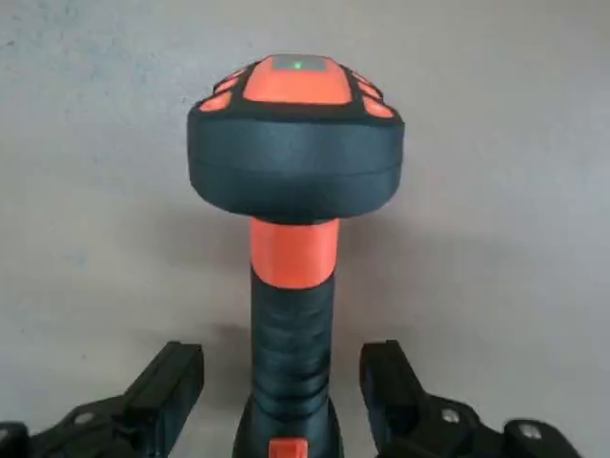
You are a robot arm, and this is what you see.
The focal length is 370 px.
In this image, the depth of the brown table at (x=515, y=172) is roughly 19.0cm.
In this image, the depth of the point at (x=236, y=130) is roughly 9.6cm.
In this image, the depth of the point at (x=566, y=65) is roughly 18.3cm.
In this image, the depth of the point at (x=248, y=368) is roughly 20.5cm.
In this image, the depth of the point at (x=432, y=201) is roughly 19.2cm.
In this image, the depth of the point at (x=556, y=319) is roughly 20.4cm.
